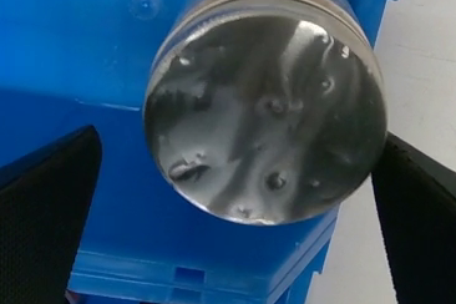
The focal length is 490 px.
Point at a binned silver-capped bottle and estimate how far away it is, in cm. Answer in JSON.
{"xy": [267, 114], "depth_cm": 11.1}
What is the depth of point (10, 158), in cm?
22.7
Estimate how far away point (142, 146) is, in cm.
25.3
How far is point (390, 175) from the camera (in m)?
0.126
